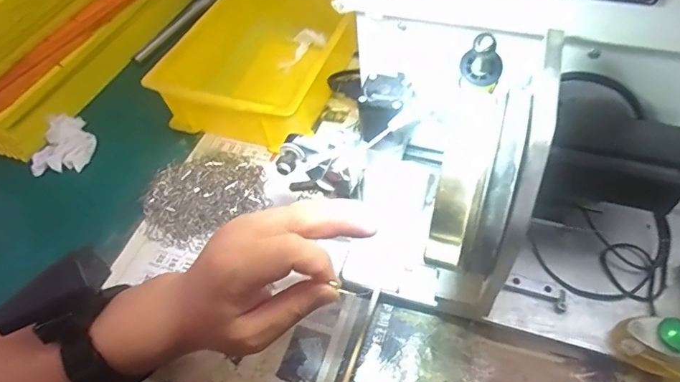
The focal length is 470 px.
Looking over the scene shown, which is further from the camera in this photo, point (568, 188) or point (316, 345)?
point (316, 345)

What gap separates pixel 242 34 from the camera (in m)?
0.644

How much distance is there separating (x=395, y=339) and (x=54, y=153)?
421mm

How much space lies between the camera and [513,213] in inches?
10.22

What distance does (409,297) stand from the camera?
1.301 feet

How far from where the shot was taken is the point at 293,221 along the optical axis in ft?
0.947

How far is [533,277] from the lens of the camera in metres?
0.392

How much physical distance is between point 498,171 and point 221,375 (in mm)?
278

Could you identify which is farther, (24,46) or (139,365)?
(24,46)

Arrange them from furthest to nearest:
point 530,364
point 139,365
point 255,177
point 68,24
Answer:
point 68,24, point 255,177, point 530,364, point 139,365

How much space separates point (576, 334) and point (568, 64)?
8.25 inches

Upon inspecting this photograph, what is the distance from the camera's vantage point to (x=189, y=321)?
0.303 m

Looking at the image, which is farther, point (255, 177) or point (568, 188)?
point (255, 177)

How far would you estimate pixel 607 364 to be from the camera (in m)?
0.364

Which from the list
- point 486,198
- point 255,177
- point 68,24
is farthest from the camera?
point 68,24

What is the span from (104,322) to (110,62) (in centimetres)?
40.2

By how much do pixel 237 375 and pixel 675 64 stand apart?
41.6cm

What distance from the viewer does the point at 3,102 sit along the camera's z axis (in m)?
0.511

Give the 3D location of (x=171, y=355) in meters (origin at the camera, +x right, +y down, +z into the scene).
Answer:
(-0.115, 0.112, 0.331)

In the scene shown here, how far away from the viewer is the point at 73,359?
1.078 ft

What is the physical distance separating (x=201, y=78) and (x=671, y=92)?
0.490 m

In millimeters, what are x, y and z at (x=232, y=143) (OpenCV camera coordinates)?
(-122, -54, 541)

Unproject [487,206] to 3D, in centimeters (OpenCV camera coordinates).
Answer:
(7.8, 0.8, 24.8)
